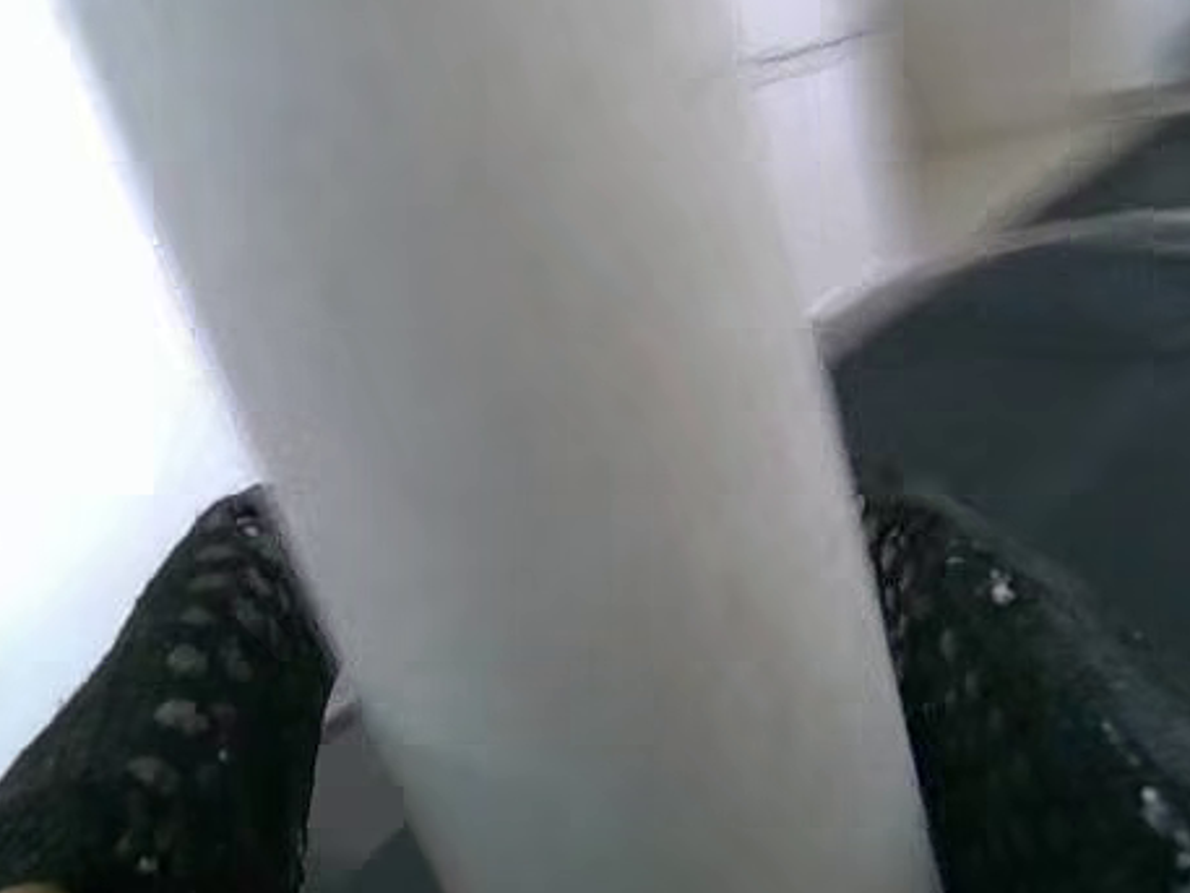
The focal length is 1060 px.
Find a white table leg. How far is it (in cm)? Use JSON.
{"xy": [514, 480], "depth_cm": 5.3}
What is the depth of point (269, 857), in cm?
6.5
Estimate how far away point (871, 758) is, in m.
0.06
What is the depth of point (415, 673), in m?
0.06
